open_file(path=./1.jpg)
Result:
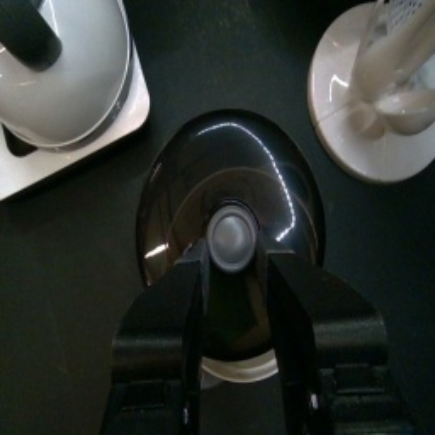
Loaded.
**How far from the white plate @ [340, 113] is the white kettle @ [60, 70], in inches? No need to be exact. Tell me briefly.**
The distance is about 9 inches.

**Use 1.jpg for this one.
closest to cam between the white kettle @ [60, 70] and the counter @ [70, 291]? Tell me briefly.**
The white kettle.

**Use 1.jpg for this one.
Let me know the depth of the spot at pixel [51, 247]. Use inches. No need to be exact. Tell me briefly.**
Close to 9 inches.

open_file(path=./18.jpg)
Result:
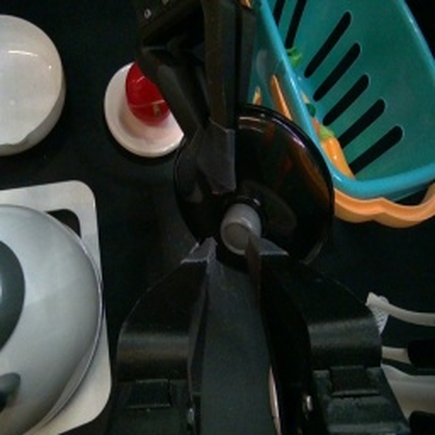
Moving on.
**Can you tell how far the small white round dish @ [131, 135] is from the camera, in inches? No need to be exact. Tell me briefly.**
Its depth is about 11 inches.

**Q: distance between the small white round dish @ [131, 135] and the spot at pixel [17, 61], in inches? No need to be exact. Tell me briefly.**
Roughly 5 inches.

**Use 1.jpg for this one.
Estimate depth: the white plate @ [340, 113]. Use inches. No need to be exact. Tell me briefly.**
The depth is 10 inches.

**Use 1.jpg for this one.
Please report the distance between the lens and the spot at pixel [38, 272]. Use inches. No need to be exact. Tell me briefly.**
Roughly 9 inches from the viewpoint.

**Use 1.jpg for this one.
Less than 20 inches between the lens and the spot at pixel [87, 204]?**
yes

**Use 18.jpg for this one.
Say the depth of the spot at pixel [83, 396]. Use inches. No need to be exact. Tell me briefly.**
The camera is 8 inches from the spot at pixel [83, 396].

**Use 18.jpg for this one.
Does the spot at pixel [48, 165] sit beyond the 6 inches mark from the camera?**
yes

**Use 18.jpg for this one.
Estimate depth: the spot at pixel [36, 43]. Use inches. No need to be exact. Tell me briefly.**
The depth is 11 inches.

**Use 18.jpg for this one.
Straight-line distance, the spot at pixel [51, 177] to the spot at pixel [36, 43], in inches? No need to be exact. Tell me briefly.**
It comes to 5 inches.

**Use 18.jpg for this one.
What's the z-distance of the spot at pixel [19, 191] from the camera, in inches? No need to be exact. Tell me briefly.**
Depth: 10 inches.

